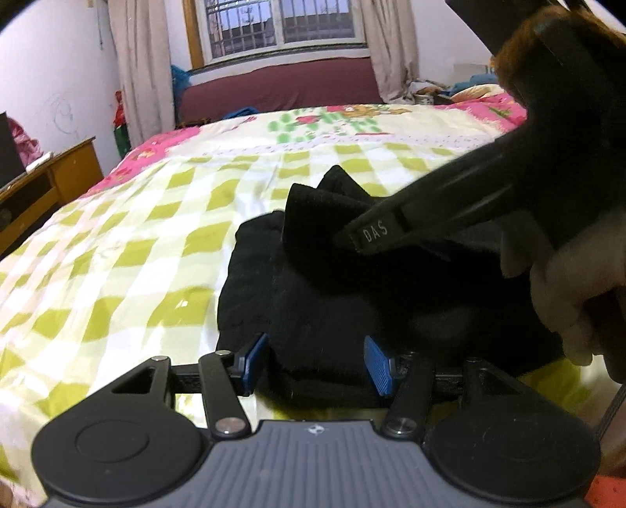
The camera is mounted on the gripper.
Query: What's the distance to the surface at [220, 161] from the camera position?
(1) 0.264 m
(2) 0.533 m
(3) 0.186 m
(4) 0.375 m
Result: 2
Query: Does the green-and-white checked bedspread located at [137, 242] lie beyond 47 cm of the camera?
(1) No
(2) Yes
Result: 1
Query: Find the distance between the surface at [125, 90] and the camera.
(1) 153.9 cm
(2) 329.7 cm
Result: 1
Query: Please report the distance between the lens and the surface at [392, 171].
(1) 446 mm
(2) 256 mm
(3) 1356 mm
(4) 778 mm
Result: 1
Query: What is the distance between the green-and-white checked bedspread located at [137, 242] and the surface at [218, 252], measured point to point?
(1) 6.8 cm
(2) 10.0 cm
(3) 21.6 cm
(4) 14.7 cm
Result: 4
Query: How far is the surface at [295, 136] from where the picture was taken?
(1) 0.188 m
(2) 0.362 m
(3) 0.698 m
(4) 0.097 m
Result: 3
